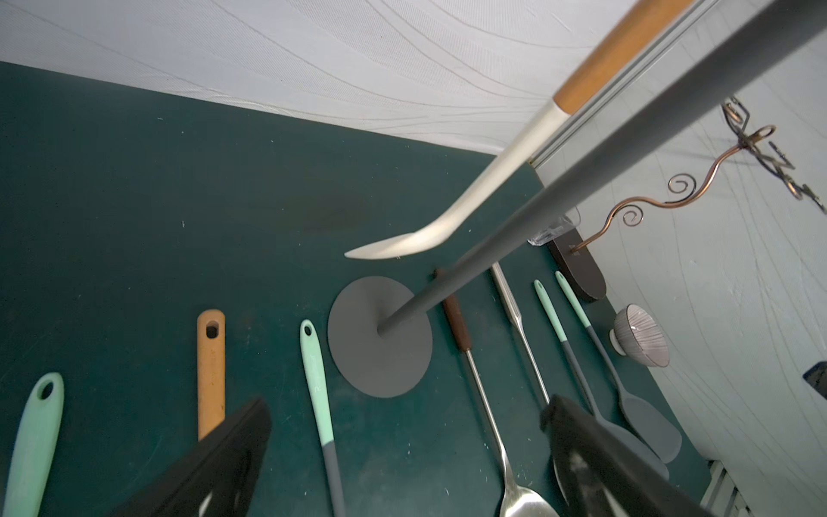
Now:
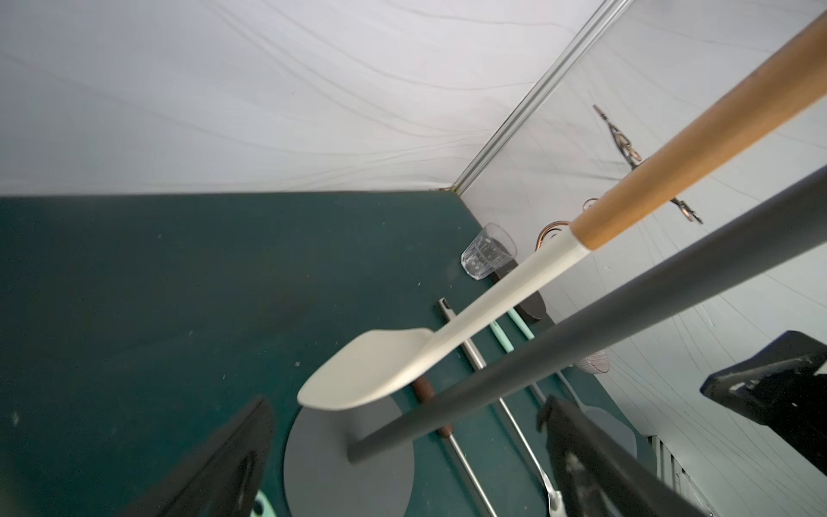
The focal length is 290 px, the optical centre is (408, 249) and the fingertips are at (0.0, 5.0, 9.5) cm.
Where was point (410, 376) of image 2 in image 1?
[424, 238]
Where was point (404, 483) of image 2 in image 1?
[418, 364]
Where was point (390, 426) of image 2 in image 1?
[407, 304]
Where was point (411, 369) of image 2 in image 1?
[426, 231]
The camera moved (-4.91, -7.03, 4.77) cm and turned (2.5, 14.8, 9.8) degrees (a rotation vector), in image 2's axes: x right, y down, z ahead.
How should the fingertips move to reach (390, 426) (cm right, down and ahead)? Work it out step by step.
Match in image 1: (407, 304)
Lens distortion: small
With the camera's turn undone = (407, 304) rotated by (-2.5, -14.8, -9.8) degrees = (341, 325)
Shift in y = 325 − 426 = -101 px
Pixels from centre = 325 − 249 = 76 px
Depth = (focal length × move down − pixels from centre × move ahead) ÷ shift = (290 × (-7.03) − 76 × 4.77) ÷ (-101) = (-2038.7 − 362.52) ÷ (-101) = -2401.22 ÷ (-101) = 23.8 cm
Right of the camera ≈ -1.5 cm
Down from the camera ≈ 13.6 cm
Offset = (right, down, depth) − fingertips = (-1.5, 13.6, 23.8) − (0.0, 5.0, 9.5) = (-1.5, 8.6, 14.3) cm
Would closing now pinch that exact spot? no
